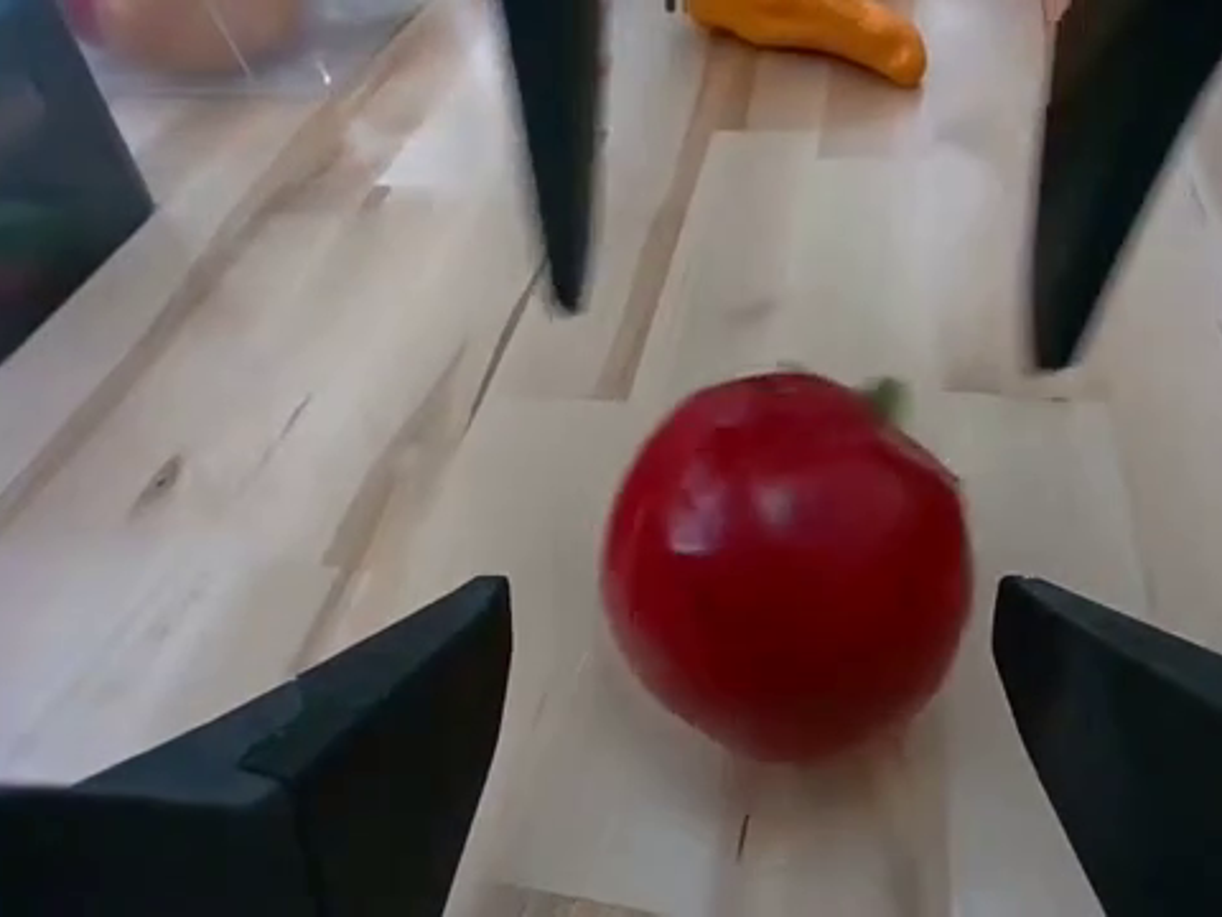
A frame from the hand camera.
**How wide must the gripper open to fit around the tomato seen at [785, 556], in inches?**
Around 2.5 inches across.

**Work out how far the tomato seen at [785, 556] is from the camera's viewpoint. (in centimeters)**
12.1 centimeters, roughly.

